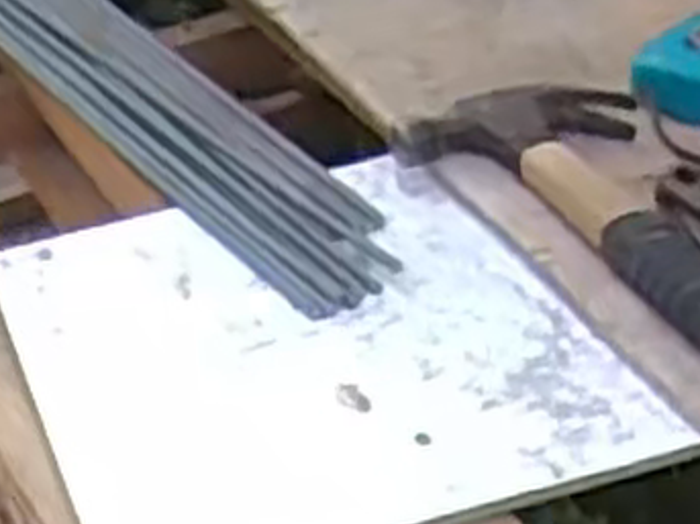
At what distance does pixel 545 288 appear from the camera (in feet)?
2.618

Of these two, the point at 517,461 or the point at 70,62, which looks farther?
the point at 70,62

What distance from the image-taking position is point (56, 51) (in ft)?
3.376

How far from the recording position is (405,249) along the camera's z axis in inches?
32.74

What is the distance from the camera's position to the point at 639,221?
79.1 cm

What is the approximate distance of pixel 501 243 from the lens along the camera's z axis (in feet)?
2.735

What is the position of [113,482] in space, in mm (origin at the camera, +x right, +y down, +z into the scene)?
(-107, 100, 691)

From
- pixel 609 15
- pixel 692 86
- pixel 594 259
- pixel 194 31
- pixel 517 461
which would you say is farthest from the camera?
pixel 194 31

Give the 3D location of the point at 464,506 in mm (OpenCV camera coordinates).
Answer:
(48, 104, 667)

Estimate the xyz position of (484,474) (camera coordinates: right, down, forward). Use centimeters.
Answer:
(5.8, 9.3, 68.5)

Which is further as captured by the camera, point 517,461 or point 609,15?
point 609,15

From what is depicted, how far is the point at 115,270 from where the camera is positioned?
2.707 ft

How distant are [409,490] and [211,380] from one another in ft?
0.412

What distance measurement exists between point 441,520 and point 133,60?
1.480 ft

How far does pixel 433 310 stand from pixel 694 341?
0.130 meters

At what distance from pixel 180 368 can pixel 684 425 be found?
238 millimetres

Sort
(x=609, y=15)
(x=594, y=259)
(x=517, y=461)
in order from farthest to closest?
(x=609, y=15)
(x=594, y=259)
(x=517, y=461)

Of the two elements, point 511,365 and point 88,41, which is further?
point 88,41

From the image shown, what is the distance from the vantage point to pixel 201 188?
887 millimetres

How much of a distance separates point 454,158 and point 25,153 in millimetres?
436

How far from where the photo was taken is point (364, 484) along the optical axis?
2.242ft

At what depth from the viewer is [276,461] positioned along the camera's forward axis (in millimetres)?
701

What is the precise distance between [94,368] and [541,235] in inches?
9.48
